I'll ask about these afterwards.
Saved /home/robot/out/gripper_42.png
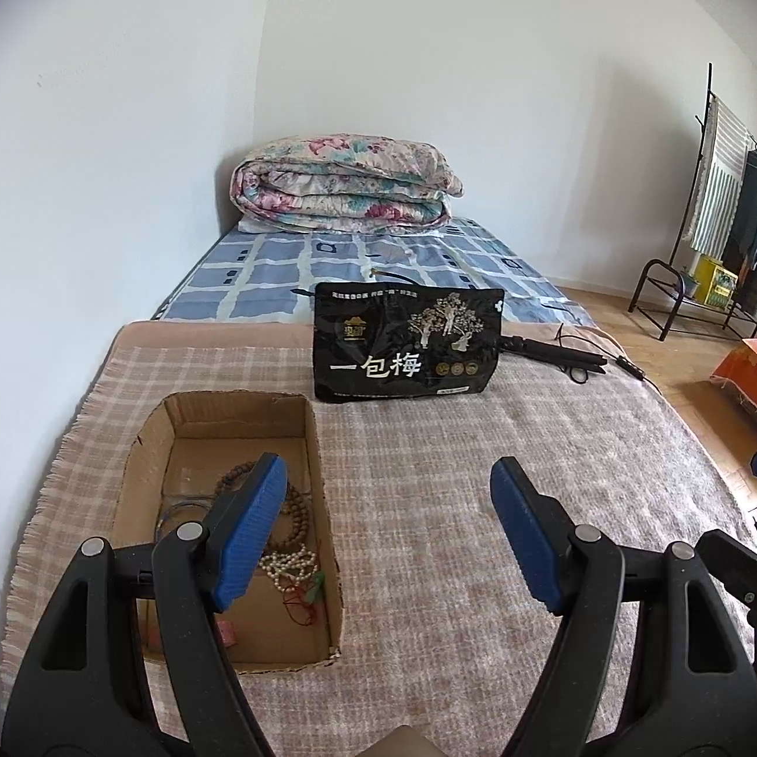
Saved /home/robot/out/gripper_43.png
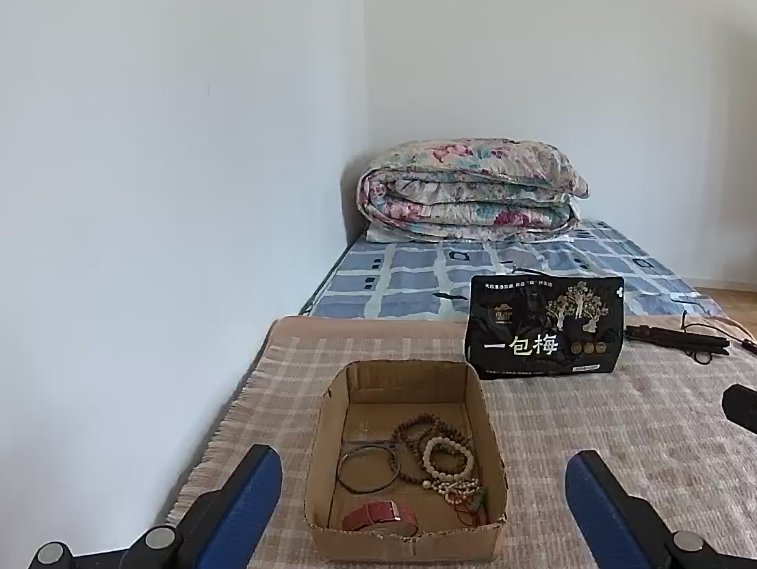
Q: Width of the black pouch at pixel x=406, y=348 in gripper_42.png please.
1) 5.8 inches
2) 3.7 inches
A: 1)
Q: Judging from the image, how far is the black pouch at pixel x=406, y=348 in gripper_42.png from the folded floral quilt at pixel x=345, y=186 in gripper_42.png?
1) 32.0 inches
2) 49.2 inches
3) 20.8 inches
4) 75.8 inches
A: 1)
